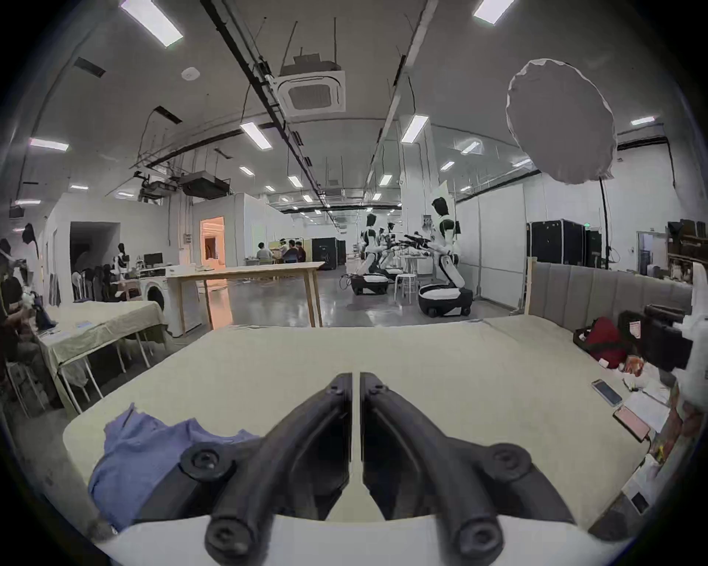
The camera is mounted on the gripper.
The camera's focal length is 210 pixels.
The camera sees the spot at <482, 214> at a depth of 294 cm.
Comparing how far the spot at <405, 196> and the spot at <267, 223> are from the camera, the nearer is the spot at <405, 196>.
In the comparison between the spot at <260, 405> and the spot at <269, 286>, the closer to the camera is the spot at <260, 405>.
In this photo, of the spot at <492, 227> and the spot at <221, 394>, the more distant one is the spot at <492, 227>.
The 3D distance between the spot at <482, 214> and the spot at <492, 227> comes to 35 cm.
